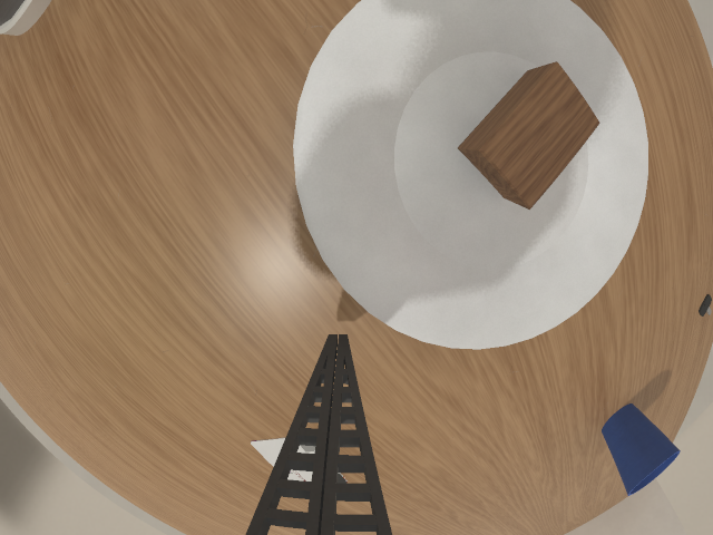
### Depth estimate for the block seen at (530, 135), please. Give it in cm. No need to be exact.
Close to 9 cm.

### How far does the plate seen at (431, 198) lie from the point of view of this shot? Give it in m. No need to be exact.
The plate seen at (431, 198) sits about 0.13 m away.

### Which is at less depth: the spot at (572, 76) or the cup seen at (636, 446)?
I'd say the spot at (572, 76).

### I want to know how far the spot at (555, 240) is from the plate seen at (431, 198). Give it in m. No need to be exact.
approx 0.07 m

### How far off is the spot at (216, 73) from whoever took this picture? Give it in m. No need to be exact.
That's 0.11 m.

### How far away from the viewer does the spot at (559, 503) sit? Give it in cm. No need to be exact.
Roughly 32 cm from the viewpoint.

